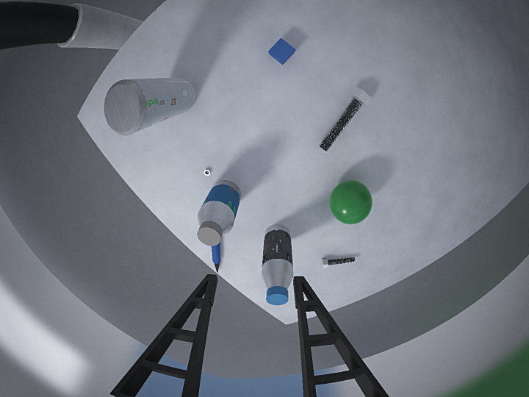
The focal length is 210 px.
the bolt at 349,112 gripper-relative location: Right 11.5 centimetres, then up 6.4 centimetres, then forward 19.8 centimetres.
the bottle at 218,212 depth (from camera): 25.6 centimetres.
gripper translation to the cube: Right 2.4 centimetres, then up 13.8 centimetres, then forward 19.8 centimetres.
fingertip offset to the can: Left 9.7 centimetres, then up 8.8 centimetres, then forward 9.7 centimetres.
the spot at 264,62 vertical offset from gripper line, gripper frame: Up 12.5 centimetres.
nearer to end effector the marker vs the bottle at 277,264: The bottle.
